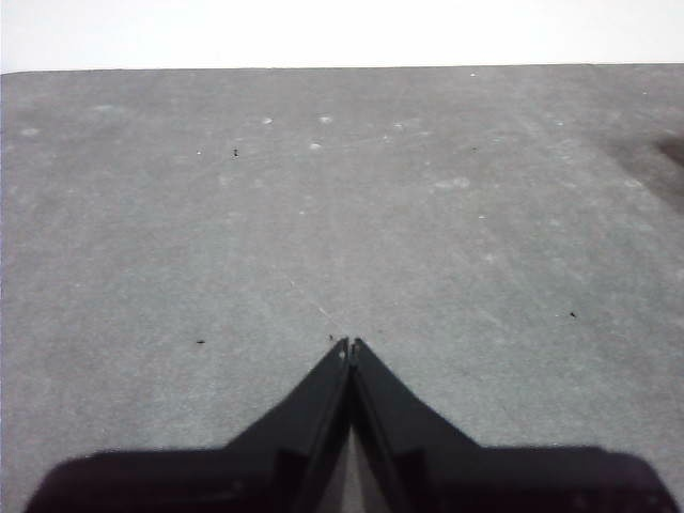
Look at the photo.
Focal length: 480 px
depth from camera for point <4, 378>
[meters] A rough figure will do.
0.25 meters
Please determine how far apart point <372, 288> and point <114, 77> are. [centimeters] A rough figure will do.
52 centimeters
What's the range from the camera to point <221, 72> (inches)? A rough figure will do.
26 inches
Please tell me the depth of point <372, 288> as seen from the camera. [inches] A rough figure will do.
12 inches
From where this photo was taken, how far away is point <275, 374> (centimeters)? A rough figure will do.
25 centimeters
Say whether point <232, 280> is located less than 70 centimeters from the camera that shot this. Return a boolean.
true
